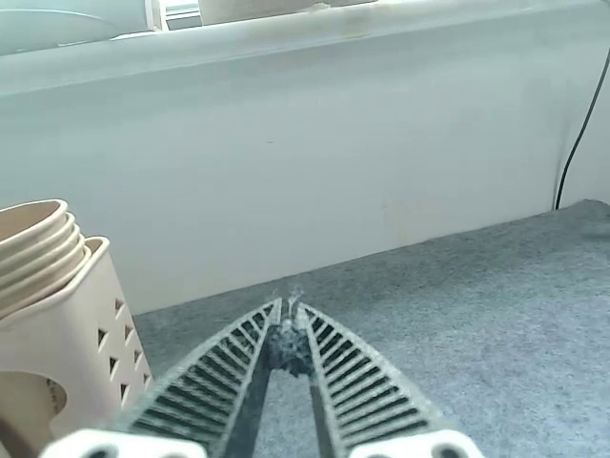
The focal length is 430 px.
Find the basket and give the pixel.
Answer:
(58, 354)

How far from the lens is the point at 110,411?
0.649ft

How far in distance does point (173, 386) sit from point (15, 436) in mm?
154

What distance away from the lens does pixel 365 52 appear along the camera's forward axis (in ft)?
1.411

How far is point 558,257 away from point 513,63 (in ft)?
0.703

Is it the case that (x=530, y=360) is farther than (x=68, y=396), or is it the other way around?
(x=530, y=360)

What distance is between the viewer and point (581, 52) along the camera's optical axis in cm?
48.5

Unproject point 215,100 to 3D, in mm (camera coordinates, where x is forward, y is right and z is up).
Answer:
(415, -97, 124)

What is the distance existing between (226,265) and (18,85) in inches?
9.89

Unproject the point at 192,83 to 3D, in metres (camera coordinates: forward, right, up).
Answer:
(0.404, -0.117, 0.137)

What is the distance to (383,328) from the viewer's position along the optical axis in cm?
38.0

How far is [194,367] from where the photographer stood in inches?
3.98

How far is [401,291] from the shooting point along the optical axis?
432mm

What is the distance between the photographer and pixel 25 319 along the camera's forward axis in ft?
0.547

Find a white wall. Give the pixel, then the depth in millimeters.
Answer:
[333,162], 467 millimeters

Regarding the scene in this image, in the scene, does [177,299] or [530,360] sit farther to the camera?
[177,299]

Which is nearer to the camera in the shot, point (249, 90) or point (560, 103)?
point (249, 90)

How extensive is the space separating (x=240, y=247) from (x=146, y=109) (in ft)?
0.556

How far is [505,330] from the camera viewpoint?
35.3 cm
